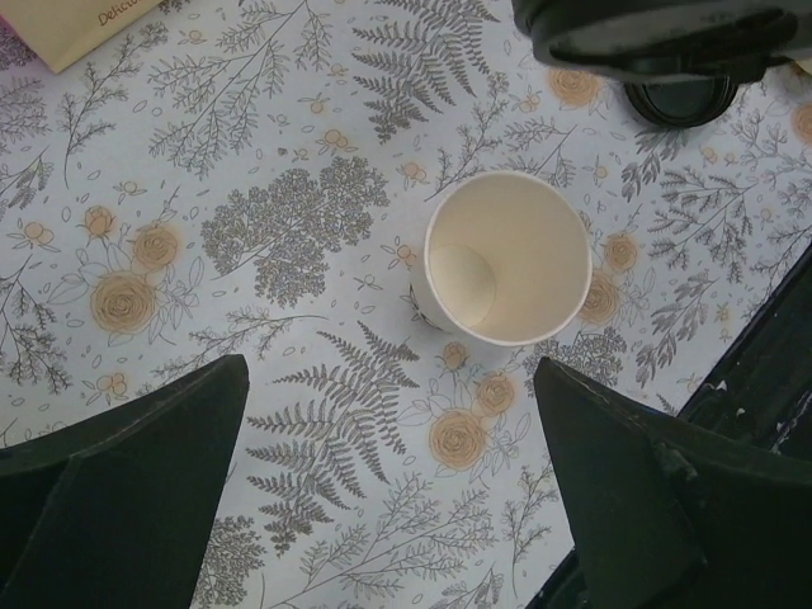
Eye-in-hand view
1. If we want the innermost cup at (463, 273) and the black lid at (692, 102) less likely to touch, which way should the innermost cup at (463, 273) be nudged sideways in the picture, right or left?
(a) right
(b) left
b
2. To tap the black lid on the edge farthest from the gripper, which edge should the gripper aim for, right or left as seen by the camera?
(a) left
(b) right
b
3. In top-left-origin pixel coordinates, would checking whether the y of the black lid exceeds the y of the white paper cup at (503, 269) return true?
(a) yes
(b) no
b
